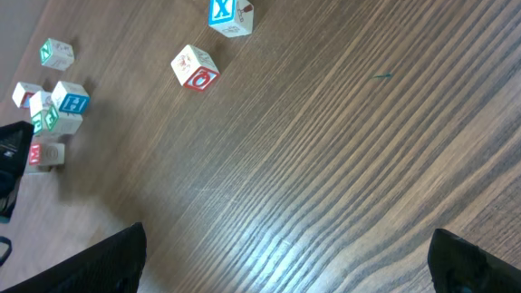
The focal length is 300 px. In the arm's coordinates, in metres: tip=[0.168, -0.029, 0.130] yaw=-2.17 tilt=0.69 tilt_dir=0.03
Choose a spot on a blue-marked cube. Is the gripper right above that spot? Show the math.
Blue-marked cube: pixel (230, 7)
Going straight down, the gripper lands at: (370, 200)
Gap right in the picture ~ -0.112 m
Gap up in the picture ~ 0.166 m
Picture right, in the arm's axes = (cos(yaw), sin(yaw)) = (cos(-2.17), sin(-2.17)) = (-0.564, -0.826)
Picture up, in the arm's axes = (-sin(yaw), cos(yaw)) = (0.826, -0.564)
Move = gap right * picture right + gap up * picture up = -0.112 * (-0.564, -0.826) + 0.166 * (0.826, -0.564) = (0.200, -0.001) m
Goal = tip + move = (0.168, -0.029) + (0.200, -0.001) = (0.368, -0.030) m
Distance to move = sqrt(0.200**2 + (-0.001)**2) = 0.200 m
Lined up (within 0.02 m)? 0.200 >= 0.02, so no
